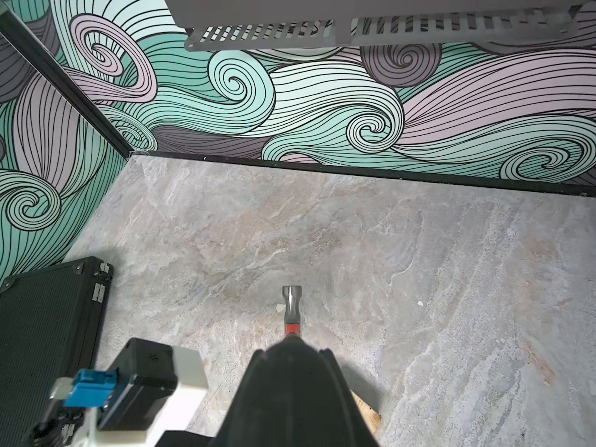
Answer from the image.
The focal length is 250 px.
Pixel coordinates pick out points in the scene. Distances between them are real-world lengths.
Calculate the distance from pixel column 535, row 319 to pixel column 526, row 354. Roughly 58mm
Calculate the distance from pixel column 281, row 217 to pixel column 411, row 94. Roughly 336mm
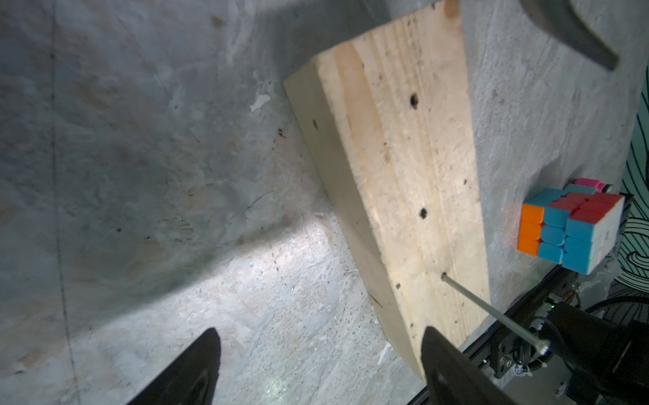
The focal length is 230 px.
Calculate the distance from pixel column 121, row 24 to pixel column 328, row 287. Roughly 157mm
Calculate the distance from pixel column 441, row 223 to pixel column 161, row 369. Roughly 168mm
